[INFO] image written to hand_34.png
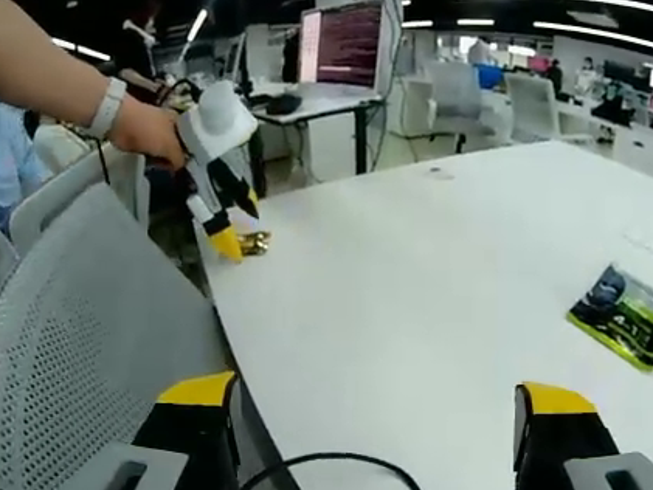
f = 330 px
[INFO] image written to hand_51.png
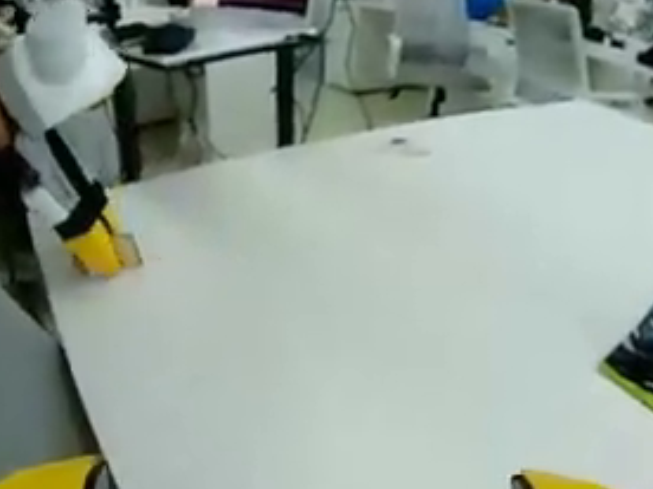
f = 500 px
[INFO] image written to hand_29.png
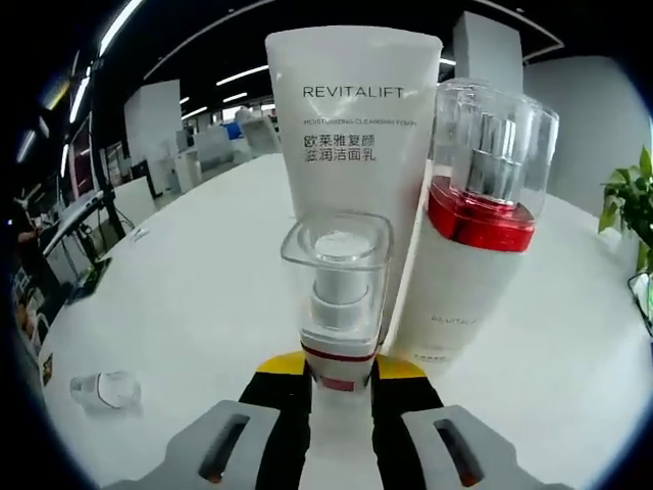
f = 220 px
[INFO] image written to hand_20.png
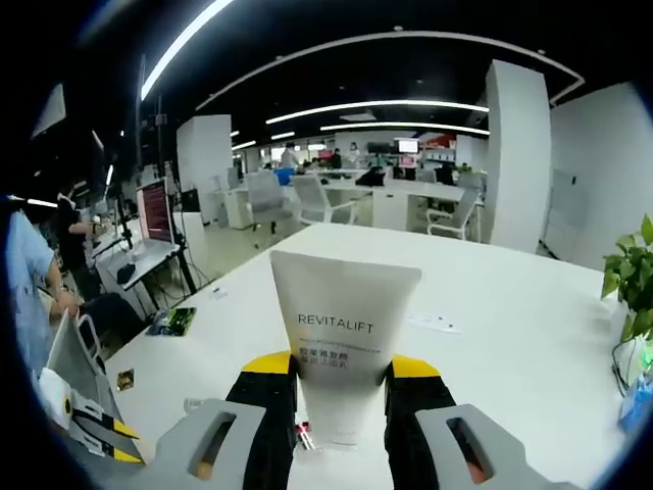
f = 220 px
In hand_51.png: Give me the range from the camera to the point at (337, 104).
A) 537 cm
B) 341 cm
B

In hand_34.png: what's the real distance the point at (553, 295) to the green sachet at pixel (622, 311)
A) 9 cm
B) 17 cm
A

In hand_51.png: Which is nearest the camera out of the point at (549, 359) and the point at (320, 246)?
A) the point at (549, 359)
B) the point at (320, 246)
A

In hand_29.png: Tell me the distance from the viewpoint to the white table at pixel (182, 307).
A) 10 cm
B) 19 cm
B

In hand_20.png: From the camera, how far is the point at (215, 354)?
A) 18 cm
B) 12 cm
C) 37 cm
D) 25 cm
C

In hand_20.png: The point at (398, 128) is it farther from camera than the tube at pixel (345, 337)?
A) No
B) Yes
B

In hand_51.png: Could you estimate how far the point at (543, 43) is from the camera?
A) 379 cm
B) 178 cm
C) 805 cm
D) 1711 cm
B

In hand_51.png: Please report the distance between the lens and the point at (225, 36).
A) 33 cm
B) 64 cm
B

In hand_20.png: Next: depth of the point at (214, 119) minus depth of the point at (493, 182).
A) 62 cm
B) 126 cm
B

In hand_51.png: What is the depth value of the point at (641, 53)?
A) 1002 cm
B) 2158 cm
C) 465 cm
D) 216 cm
D

